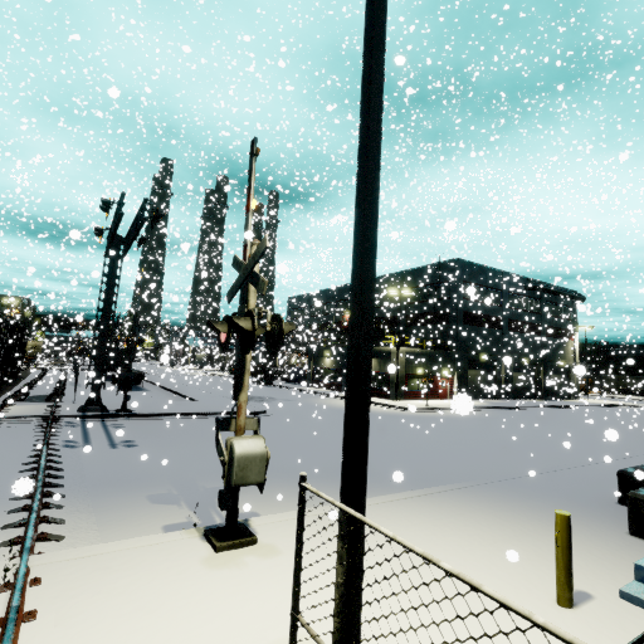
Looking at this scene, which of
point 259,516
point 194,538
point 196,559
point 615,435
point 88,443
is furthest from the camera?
point 88,443

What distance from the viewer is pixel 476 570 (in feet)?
20.6

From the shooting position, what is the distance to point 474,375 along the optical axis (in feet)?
142

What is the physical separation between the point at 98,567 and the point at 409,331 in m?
44.0

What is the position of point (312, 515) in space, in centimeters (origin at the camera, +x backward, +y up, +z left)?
(-829, -385, 16)

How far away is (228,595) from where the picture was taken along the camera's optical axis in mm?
5440

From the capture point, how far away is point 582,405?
143 ft

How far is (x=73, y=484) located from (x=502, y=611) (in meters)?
9.56

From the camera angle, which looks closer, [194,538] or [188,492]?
[194,538]

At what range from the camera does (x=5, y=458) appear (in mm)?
12041

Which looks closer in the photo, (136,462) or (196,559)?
(196,559)

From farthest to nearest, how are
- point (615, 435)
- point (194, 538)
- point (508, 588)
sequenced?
point (194, 538), point (508, 588), point (615, 435)

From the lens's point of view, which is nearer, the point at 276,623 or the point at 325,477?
the point at 276,623

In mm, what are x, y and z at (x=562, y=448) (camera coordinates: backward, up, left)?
(-18360, -5821, -11201)

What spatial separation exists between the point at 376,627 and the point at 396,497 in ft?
15.7

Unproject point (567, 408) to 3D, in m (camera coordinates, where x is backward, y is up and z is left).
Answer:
(-41.17, -8.93, -25.78)

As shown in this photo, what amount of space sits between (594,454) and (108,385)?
42039mm

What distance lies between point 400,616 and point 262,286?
492cm

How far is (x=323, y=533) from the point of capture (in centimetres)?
743

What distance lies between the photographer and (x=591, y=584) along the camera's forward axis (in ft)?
19.6

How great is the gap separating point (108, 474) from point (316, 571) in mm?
7776

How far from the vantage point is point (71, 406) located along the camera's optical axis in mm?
22370

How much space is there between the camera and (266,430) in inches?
763
